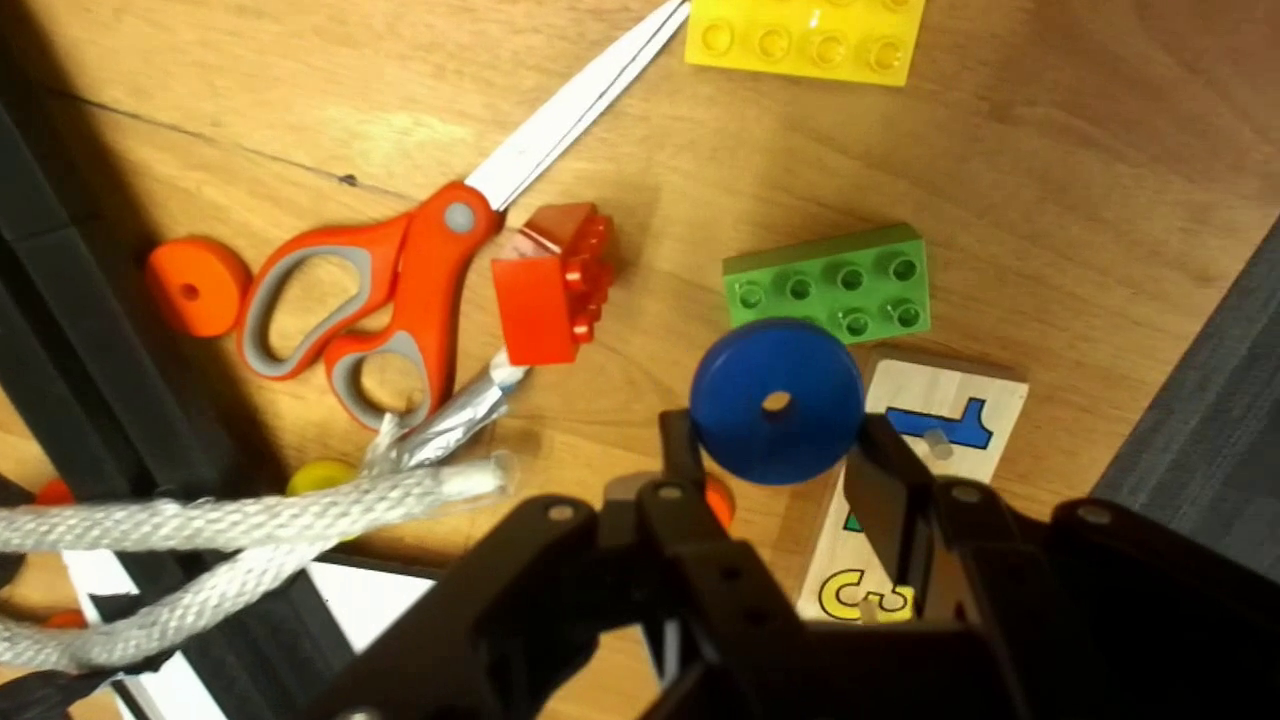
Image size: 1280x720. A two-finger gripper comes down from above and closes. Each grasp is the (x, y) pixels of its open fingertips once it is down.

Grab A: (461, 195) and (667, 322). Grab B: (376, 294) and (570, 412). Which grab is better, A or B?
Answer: A

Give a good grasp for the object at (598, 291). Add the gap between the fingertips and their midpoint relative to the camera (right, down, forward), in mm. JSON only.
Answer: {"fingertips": [[485, 295], [642, 272]], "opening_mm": 51, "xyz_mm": [-25, -25, 231]}

